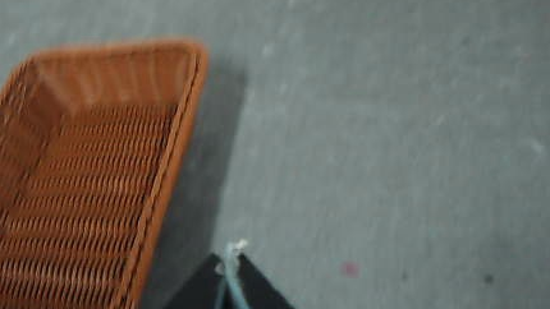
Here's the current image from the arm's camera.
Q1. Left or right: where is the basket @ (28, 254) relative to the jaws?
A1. Left.

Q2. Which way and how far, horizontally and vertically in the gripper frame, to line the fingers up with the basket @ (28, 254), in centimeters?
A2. Left by 16.7 cm, down by 17.5 cm.

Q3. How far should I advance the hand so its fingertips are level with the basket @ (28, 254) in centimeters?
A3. 30.5 cm.

